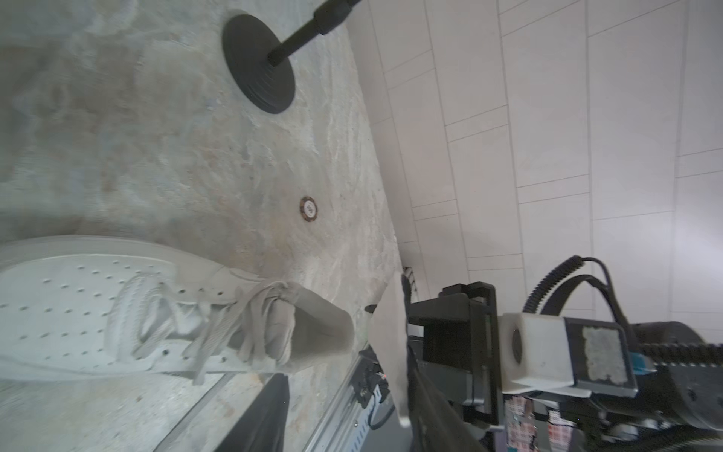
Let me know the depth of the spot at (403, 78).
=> 61.5 cm
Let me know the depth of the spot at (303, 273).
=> 38.9 cm
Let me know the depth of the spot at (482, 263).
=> 68.7 cm
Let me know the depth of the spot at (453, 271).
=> 73.4 cm
